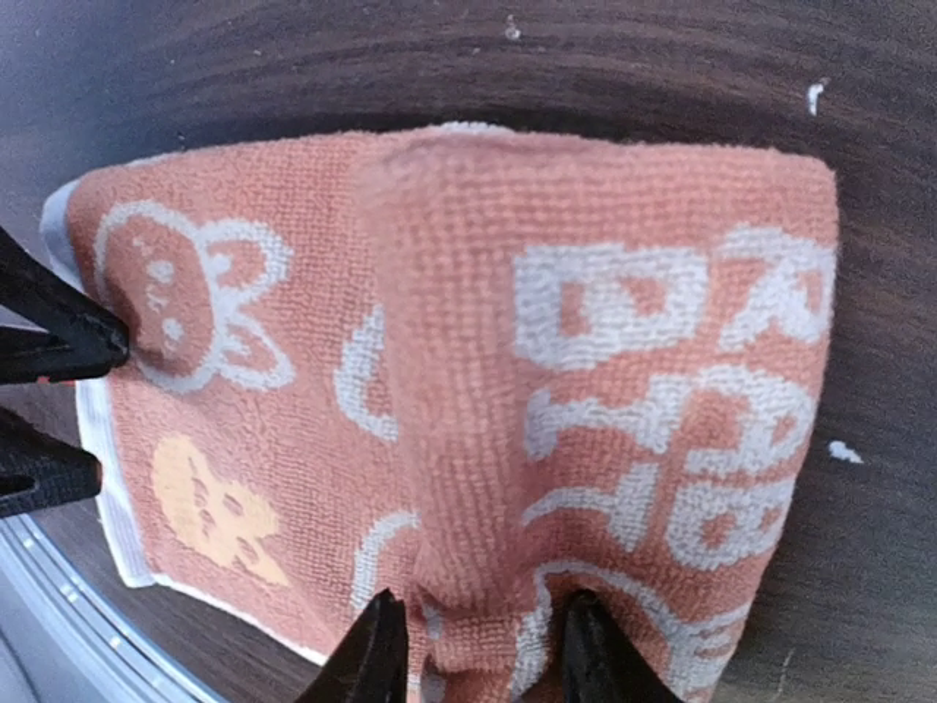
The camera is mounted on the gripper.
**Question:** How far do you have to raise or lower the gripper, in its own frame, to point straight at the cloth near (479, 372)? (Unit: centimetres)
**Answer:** Up: 5.9 centimeters

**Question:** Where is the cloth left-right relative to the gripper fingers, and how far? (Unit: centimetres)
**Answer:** Left: 0.1 centimeters

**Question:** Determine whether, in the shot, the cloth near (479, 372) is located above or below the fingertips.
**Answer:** Above

